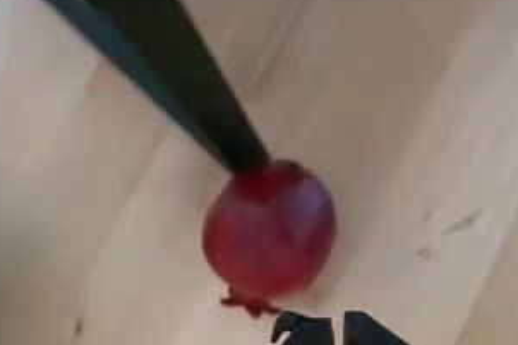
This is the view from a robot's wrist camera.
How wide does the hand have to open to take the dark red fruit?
Probably around 4.5 centimeters.
